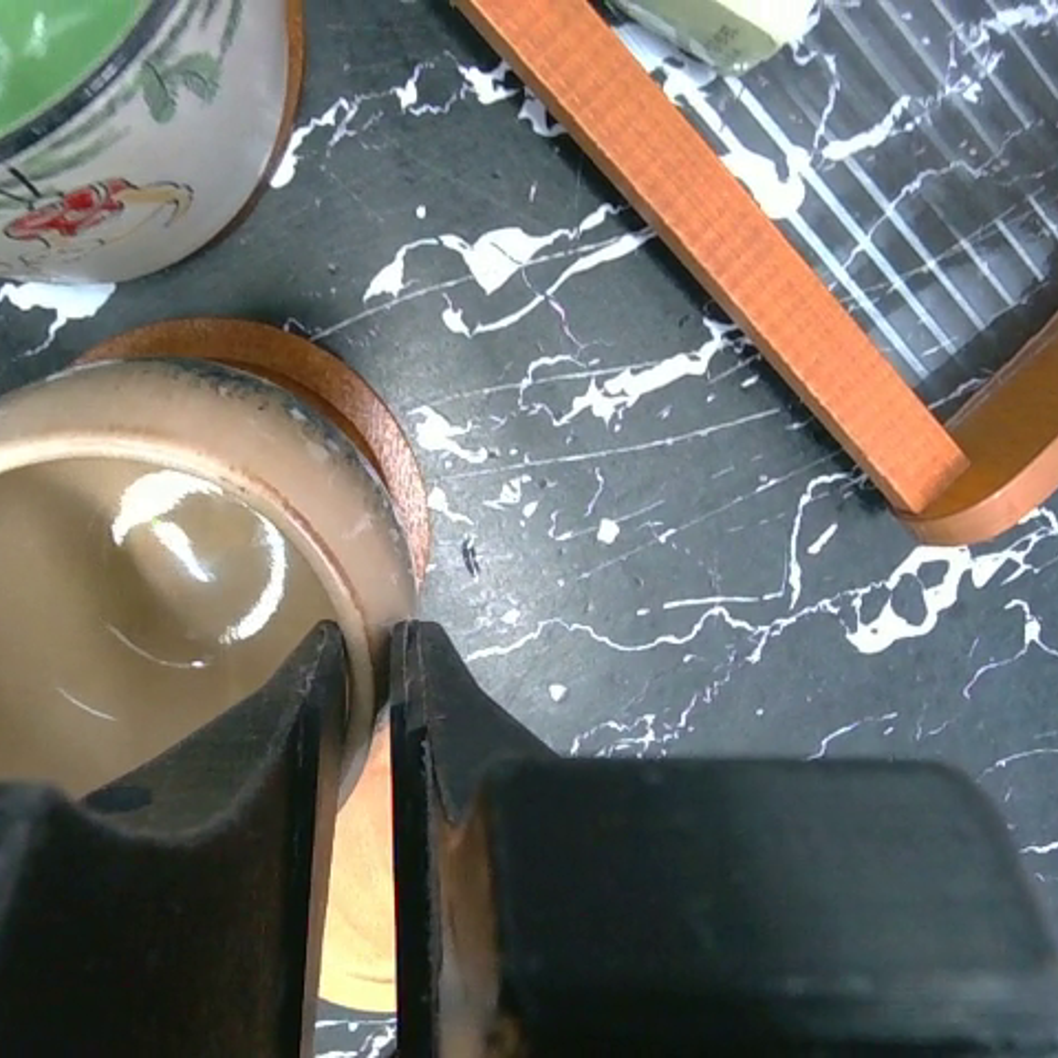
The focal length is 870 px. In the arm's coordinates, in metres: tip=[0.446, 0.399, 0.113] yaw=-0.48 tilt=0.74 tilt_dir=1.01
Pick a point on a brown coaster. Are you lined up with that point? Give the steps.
Brown coaster: pixel (351, 406)
Going straight down, the gripper lands at: (371, 634)
Gap right in the image ~ -0.002 m
Gap up in the image ~ 0.038 m
Image right, in the arm's axes = (cos(yaw), sin(yaw)) = (cos(-0.48), sin(-0.48)) = (0.887, -0.462)
Image up, in the arm's axes = (-sin(yaw), cos(yaw)) = (0.462, 0.887)
Move = gap right * image right + gap up * image up = -0.002 * (0.887, -0.462) + 0.038 * (0.462, 0.887) = (0.016, 0.035) m
Goal = tip + move = (0.446, 0.399) + (0.016, 0.035) = (0.462, 0.434) m
Length of the move = sqrt(0.016**2 + 0.035**2) = 0.038 m
Lined up (within 0.02 m)? 0.038 >= 0.02, so no
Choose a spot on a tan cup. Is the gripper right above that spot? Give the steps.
Tan cup: pixel (87, 596)
Going straight down, the gripper lands at: (371, 634)
Gap right in the image ~ -0.059 m
Gap up in the image ~ -0.003 m
Image right, in the arm's axes = (cos(yaw), sin(yaw)) = (cos(-0.48), sin(-0.48)) = (0.887, -0.462)
Image up, in the arm's axes = (-sin(yaw), cos(yaw)) = (0.462, 0.887)
Move = gap right * image right + gap up * image up = -0.059 * (0.887, -0.462) + (-0.003) * (0.462, 0.887) = (-0.054, 0.025) m
Goal = tip + move = (0.446, 0.399) + (-0.054, 0.025) = (0.392, 0.424) m
Length of the move = sqrt((-0.054)**2 + 0.025**2) = 0.060 m
Lined up (within 0.02 m)? 0.060 >= 0.02, so no
